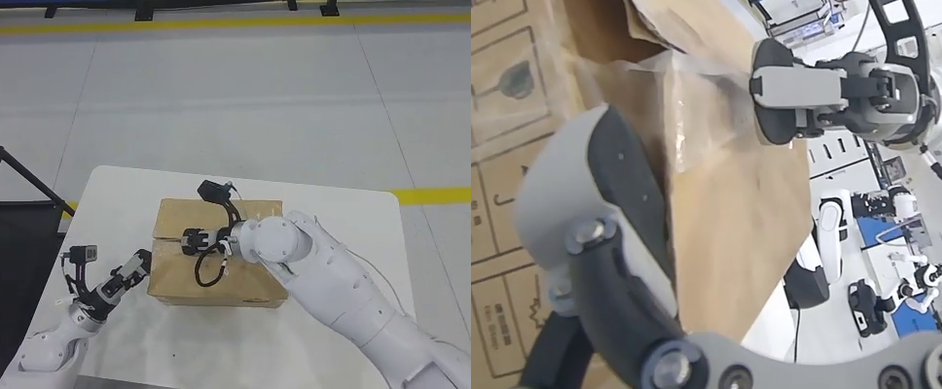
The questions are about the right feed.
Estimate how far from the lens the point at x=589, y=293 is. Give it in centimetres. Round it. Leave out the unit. 8
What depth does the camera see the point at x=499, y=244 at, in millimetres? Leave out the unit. 134
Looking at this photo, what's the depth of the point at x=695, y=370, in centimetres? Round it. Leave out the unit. 7
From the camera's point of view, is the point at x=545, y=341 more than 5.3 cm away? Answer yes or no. yes
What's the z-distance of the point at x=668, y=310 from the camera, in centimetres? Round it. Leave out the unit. 9
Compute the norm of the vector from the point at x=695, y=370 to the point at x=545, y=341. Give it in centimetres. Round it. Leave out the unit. 4
